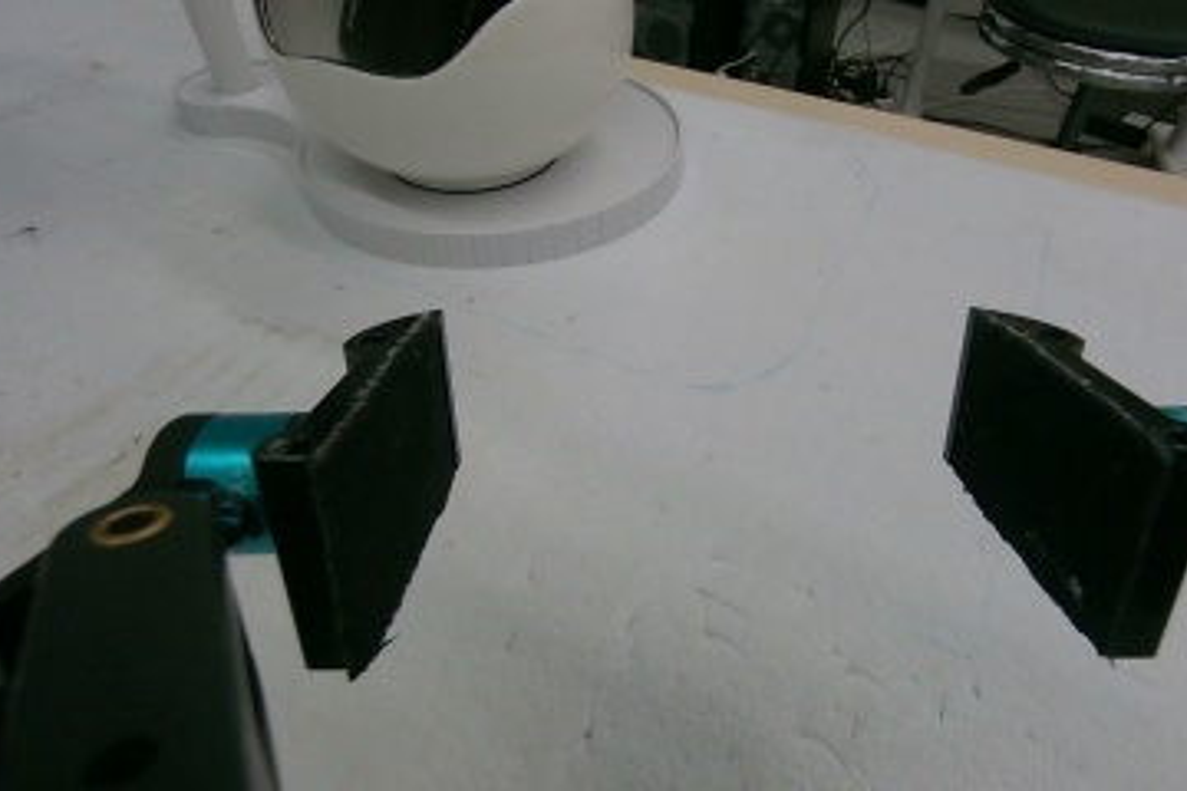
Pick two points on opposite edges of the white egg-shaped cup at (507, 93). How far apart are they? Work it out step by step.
Actual size ≈ 11.2 cm
Edges: (314, 124), (624, 75)
Size in the image = √((624 - 314)² + (124 - 75)²) = 314 px
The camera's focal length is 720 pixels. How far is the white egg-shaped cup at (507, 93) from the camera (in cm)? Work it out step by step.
Depth = focal length · actual size / size in the image = 720 · 11.2 / 314 = 25.7 cm
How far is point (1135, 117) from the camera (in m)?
1.749
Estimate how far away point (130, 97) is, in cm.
37.2
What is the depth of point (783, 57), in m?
1.588
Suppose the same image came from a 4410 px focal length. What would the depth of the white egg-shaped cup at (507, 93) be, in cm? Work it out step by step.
Depth = focal length · actual size / size in the image = 4410 · 11.2 / 314 = 157.3 cm
